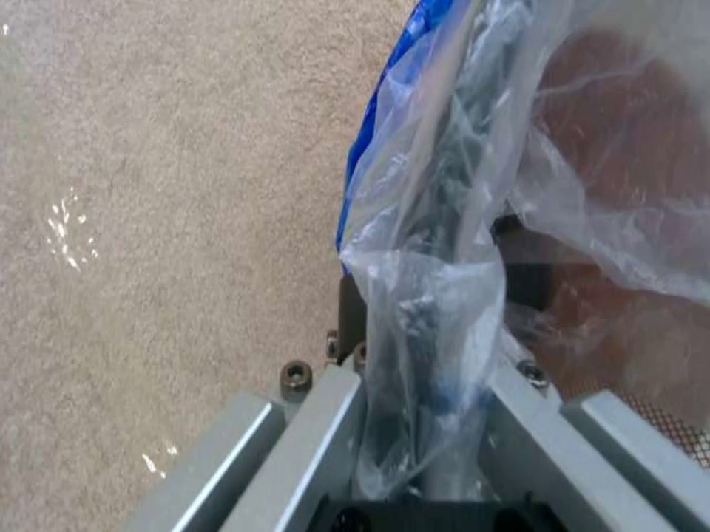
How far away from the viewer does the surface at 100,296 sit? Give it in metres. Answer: 0.316 meters, roughly.
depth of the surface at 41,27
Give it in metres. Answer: The surface at 41,27 sits about 0.306 meters away.
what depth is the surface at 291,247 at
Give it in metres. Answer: Roughly 0.322 meters.
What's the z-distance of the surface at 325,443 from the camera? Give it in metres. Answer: 0.072 meters from the camera.
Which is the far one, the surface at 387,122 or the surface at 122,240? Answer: I think the surface at 122,240.
